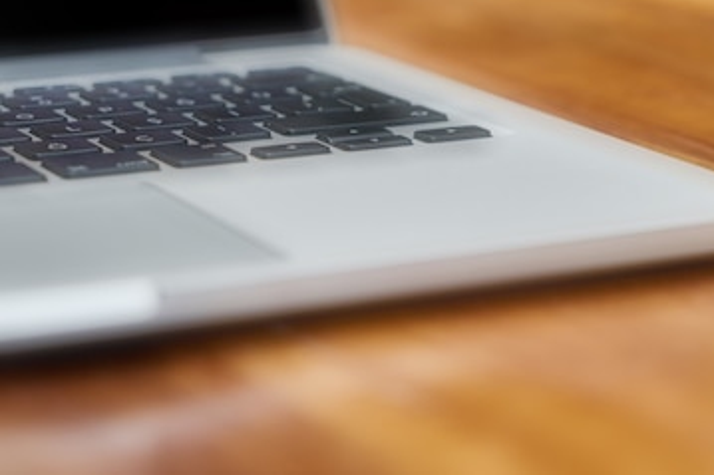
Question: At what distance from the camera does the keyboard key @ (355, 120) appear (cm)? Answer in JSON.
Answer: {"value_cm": 65.7}

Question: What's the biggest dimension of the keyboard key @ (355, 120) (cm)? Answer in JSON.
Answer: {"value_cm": 4.1}

